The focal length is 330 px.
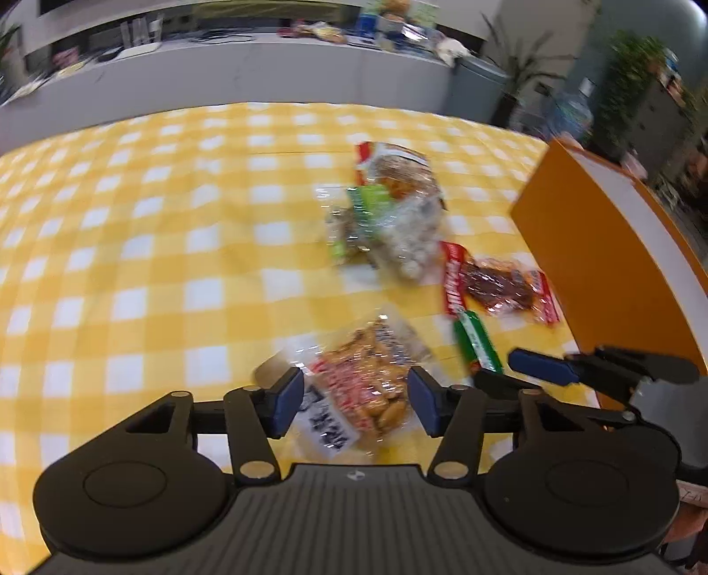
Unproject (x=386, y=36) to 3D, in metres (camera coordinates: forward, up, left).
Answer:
(1.181, 1.217, -0.145)

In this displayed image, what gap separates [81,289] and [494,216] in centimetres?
43.0

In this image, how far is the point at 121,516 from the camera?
0.125 feet

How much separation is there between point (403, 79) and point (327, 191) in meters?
1.366

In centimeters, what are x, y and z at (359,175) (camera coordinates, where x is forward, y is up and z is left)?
(32.5, 12.6, -0.4)

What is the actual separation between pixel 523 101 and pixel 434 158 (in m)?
1.801

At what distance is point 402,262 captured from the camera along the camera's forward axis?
249mm

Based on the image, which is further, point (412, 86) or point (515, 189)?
point (412, 86)

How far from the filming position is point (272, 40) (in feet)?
3.485

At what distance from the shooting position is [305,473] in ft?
0.196

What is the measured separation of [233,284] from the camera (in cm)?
23.7

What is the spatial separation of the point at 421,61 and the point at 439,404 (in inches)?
63.26

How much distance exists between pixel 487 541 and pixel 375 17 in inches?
70.06

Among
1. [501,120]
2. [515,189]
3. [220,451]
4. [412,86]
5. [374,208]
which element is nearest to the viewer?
[220,451]

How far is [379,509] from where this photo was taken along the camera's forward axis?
0.166ft

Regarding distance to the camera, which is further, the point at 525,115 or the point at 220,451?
the point at 525,115

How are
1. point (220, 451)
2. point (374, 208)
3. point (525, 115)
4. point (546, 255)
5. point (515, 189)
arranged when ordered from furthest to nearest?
point (525, 115) > point (515, 189) > point (546, 255) > point (374, 208) > point (220, 451)

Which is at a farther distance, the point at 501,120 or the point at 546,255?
the point at 501,120

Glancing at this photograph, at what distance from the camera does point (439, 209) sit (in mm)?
287

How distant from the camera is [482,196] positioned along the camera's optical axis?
0.376 metres

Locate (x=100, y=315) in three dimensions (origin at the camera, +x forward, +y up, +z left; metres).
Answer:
(0.196, -0.014, 0.195)

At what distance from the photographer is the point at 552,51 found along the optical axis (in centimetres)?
135.5

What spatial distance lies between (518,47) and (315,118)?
1.777 metres
